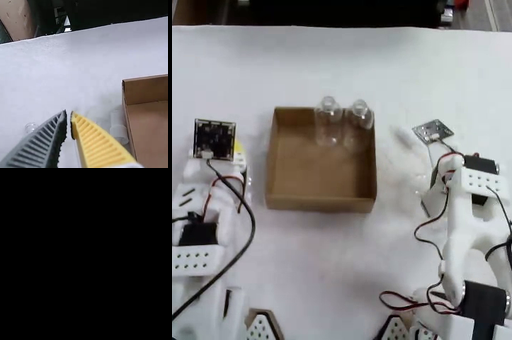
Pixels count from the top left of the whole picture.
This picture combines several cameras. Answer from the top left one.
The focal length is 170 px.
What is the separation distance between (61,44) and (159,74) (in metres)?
0.226

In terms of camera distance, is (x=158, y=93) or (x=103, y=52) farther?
(x=103, y=52)

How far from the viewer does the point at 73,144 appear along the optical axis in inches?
9.37

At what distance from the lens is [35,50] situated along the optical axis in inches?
16.32

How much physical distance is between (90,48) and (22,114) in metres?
0.208

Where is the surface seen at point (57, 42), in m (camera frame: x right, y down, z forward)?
(-0.066, -0.100, 0.424)

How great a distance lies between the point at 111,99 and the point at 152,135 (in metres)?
0.084

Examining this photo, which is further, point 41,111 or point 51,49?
point 51,49

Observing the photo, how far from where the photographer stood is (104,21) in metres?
0.590

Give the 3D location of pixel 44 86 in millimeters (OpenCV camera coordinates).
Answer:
(-78, 5, 337)

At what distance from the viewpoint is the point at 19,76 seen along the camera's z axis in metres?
0.364

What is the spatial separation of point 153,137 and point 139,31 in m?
0.268

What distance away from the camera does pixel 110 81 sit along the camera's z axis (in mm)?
325

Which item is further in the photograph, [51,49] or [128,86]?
[51,49]

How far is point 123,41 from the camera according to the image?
0.400m

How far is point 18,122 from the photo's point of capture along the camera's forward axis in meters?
0.285

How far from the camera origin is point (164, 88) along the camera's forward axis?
9.89 inches

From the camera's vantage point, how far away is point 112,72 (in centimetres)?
34.1

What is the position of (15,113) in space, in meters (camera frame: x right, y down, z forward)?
(-0.120, 0.052, 0.299)

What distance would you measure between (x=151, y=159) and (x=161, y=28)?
1.014 ft
